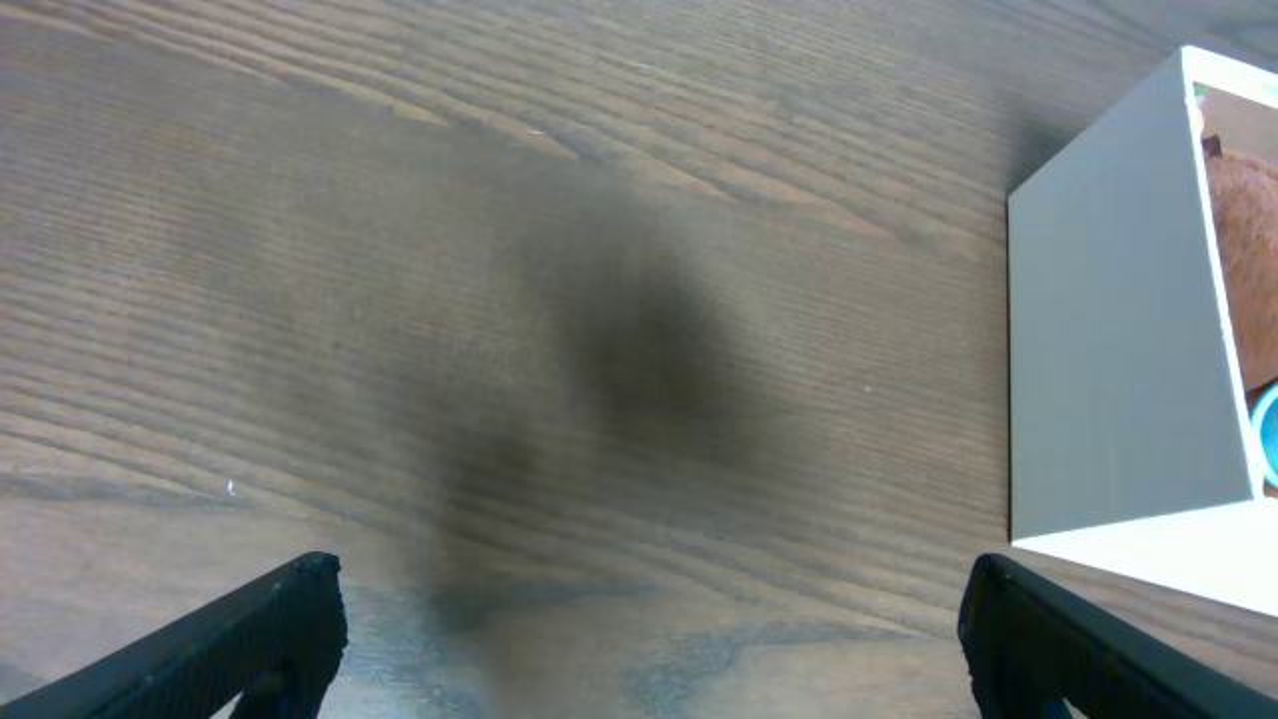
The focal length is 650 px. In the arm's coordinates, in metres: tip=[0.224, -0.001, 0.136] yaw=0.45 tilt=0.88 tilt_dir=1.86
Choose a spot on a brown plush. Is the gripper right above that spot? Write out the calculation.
Brown plush: pixel (1241, 176)
Where the gripper would land: (561, 618)
Offset right in the image: about 0.248 m
Offset up in the image: about 0.159 m
Image right, in the arm's axes = (cos(yaw), sin(yaw)) = (cos(0.45), sin(0.45)) = (0.900, 0.435)
Image up, in the arm's axes = (-sin(yaw), cos(yaw)) = (-0.435, 0.900)
Move = offset right * image right + offset up * image up = 0.248 * (0.900, 0.435) + 0.159 * (-0.435, 0.900) = (0.154, 0.251) m
New position = tip + move = (0.224, -0.001) + (0.154, 0.251) = (0.378, 0.250) m
Distance to move = sqrt(0.154^2 + 0.251^2) = 0.294 m
Lined up (within 0.02 m)? 0.294 >= 0.02, so no
